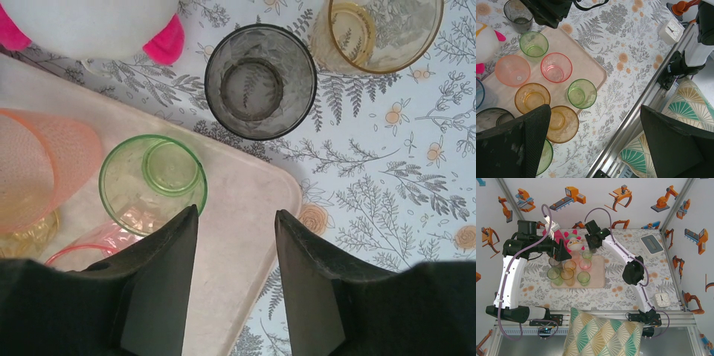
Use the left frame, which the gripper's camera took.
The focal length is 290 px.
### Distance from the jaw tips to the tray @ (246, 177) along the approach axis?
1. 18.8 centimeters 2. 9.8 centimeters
2. 9.8 centimeters

